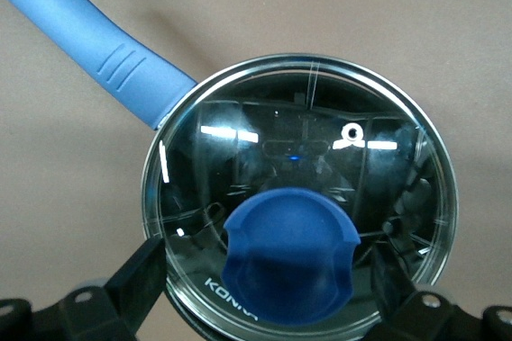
If y increases upward from the bottom of the image, is the y of the blue knob minus the y of the lid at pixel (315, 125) positive or negative?
negative
If y coordinates were measured upward from the bottom edge of the photo, which of the blue knob or the lid would have the smaller y?
the blue knob
